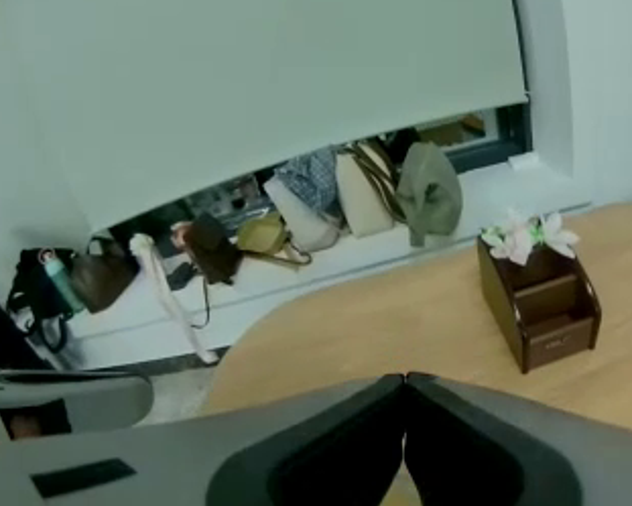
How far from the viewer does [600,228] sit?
1.362 ft

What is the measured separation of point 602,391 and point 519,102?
3.064 ft

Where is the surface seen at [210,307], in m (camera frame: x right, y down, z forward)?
(-0.357, 0.185, 1.066)

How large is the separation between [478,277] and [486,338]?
0.132m

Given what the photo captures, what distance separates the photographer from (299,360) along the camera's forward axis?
1.580 ft

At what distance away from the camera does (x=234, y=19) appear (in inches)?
30.76

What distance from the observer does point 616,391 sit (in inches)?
8.73

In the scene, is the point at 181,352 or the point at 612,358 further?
the point at 181,352

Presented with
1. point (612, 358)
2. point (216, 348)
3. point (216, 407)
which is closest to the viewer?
point (612, 358)

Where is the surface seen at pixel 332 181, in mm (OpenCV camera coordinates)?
(39, -189, 816)

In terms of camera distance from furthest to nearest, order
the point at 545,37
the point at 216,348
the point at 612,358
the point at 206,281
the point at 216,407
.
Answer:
the point at 216,348
the point at 206,281
the point at 545,37
the point at 216,407
the point at 612,358

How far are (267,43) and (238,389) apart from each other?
0.878m

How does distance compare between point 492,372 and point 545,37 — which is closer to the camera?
point 492,372

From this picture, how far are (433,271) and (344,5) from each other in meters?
0.788

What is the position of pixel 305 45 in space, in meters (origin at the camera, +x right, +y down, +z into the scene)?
(-0.059, -0.598, 0.800)

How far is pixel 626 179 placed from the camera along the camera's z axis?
25.34 inches

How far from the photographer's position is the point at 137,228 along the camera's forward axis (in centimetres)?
139.3

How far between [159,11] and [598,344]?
4.293ft

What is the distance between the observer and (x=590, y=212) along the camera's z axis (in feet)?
1.519

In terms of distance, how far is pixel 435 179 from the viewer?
69.7 centimetres

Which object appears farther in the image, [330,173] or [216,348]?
[216,348]

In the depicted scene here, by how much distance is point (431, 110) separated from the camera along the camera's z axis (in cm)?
84.8

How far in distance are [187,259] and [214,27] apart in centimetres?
79.8
